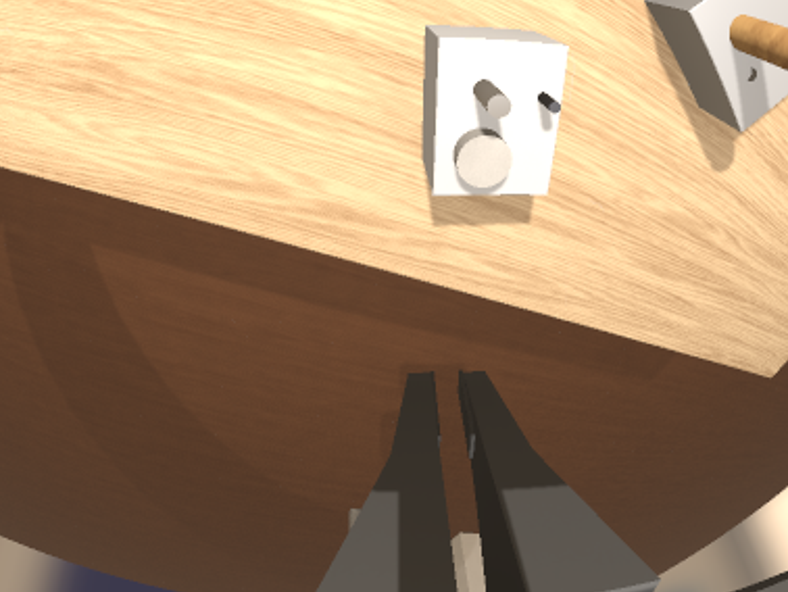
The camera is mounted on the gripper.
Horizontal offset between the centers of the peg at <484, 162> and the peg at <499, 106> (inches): 1.1
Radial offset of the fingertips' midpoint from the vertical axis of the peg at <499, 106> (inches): 2.3
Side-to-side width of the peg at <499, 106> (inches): 0.3
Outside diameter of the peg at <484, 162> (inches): 0.9
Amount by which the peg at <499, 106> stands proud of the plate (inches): 0.9
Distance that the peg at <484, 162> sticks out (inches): 0.3
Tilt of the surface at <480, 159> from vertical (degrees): 90
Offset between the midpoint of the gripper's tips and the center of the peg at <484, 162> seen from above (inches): 1.4
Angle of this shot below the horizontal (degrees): 51
